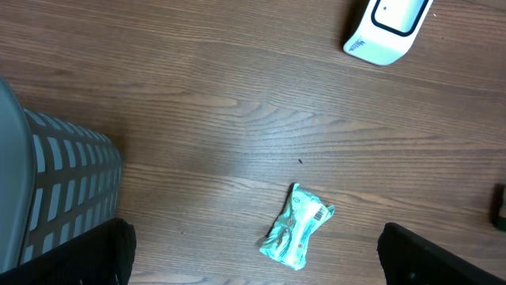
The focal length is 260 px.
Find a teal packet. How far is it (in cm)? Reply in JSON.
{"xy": [306, 213], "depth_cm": 39.6}
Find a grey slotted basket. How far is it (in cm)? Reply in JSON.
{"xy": [77, 157], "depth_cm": 22.1}
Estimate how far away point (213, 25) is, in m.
0.408
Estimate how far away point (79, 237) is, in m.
0.075
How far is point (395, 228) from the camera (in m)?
0.087
